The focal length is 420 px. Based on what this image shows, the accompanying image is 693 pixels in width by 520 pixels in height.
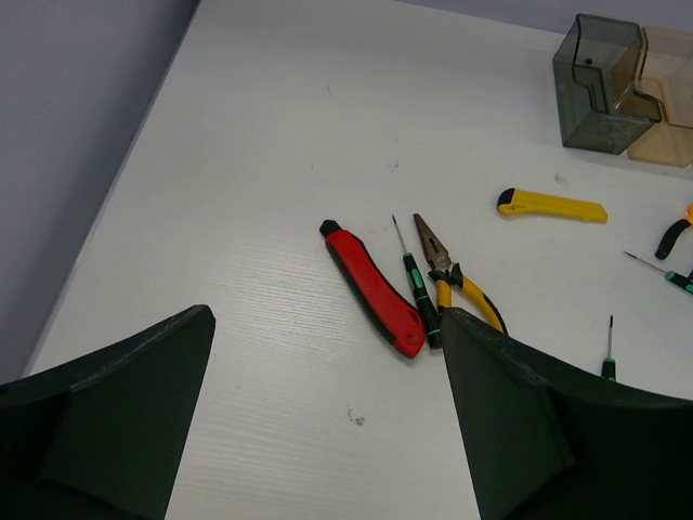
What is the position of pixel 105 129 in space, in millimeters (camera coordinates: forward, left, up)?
(474, 267, 156)

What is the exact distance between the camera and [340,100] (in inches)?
19.74

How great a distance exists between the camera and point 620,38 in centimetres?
52.2

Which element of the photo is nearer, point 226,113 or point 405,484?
point 405,484

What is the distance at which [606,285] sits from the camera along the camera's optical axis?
432 mm

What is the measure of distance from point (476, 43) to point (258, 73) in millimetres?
293

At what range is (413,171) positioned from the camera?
18.45 inches

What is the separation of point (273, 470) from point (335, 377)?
0.295 ft

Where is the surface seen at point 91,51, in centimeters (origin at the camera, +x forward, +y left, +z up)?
(43.6, 26.1, 22.5)

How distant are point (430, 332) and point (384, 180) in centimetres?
17.7

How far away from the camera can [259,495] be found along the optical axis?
1.092 ft

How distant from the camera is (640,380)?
0.40 metres

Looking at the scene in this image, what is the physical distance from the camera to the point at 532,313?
0.41m

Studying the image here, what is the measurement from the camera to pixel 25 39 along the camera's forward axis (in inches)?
14.03

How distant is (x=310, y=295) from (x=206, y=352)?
0.26 meters

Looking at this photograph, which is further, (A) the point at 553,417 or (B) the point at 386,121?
(B) the point at 386,121

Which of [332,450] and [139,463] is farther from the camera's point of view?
[332,450]
